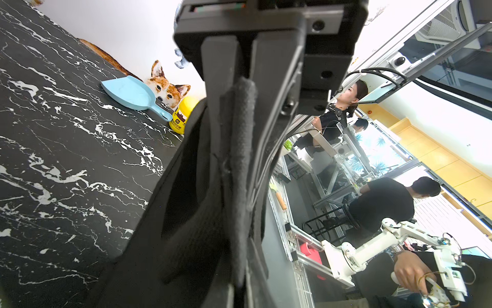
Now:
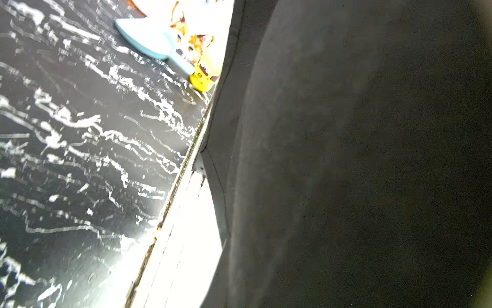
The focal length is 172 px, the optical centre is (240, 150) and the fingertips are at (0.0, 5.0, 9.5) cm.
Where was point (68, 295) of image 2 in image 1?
out of view
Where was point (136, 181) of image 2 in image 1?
[119, 226]
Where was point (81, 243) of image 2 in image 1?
[68, 290]
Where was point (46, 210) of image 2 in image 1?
[37, 263]
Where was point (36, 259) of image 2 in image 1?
out of view
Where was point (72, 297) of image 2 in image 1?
out of view
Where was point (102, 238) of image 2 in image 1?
[87, 283]
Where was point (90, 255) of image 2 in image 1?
[76, 301]
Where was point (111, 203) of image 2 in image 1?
[96, 250]
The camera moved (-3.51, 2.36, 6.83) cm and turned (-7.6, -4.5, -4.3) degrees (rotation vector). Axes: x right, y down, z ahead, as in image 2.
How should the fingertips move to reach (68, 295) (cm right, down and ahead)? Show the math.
Same point in image 1: out of view, so can't triangulate
Estimated depth ≈ 19.3 cm
Right of the camera ≈ -19.4 cm
Down from the camera ≈ 15.3 cm
From the fingertips = (right, down, depth) − fingertips = (-19.4, 15.3, 19.3) − (0.0, 5.0, 9.5) = (-19.4, 10.3, 9.8) cm
Would the fingertips close on that exact spot? no
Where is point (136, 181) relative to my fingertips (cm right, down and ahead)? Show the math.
Same point in image 1: (119, 226)
Lens distortion: small
Without the rotation = (119, 226) rotated by (7.6, 4.5, 4.3) degrees = (139, 189)
Parallax in y = 189 − 181 = 8 px, too small to triangulate
Estimated depth ≈ 29.7 cm
Right of the camera ≈ -17.9 cm
Down from the camera ≈ 5.1 cm
From the fingertips = (right, down, depth) − fingertips = (-17.9, 5.1, 29.7) − (0.0, 5.0, 9.5) = (-17.9, 0.1, 20.2) cm
Would the fingertips close on that exact spot? no
